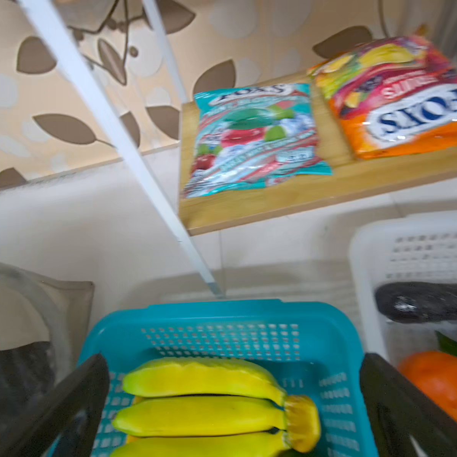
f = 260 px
Q1. Along the gripper's pointing axis, does a displacement of 7.8cm leave the fingertips short of the plane level with the eggplant? (yes/no)
A1. Yes.

Q2. in the photo, which way should the gripper shift sideways to get out of the way of the eggplant?
A2. Left.

